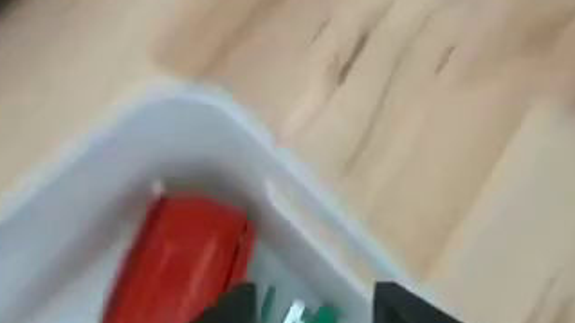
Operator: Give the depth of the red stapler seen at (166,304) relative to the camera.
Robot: The camera is 7.0 in from the red stapler seen at (166,304).
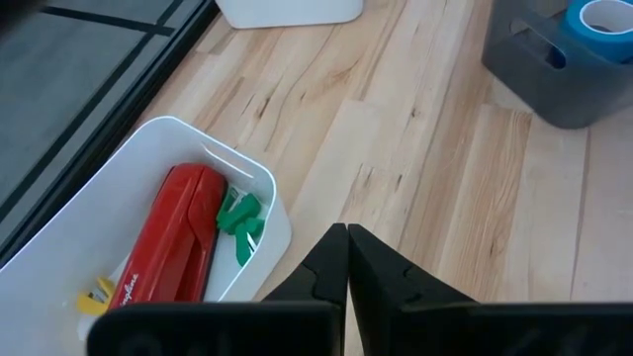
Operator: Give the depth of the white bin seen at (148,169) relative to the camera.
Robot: The camera is 10.7 in from the white bin seen at (148,169).
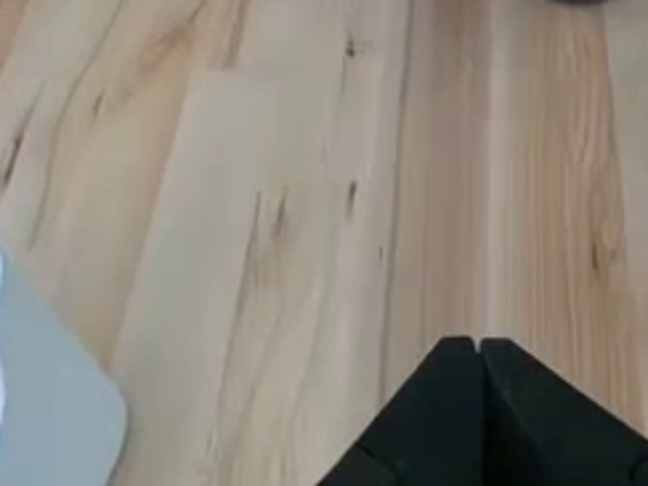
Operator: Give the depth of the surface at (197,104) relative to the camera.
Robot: The camera is 14.4 in from the surface at (197,104).
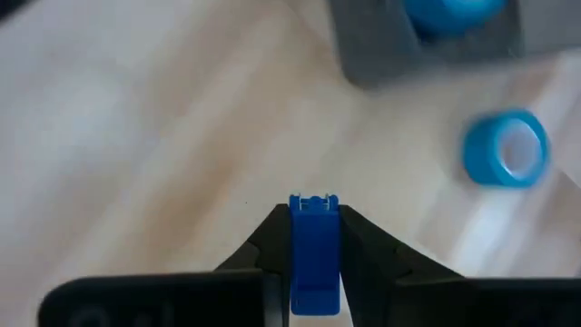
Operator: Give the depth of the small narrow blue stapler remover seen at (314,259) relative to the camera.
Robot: The camera is 3.5 in from the small narrow blue stapler remover seen at (314,259).
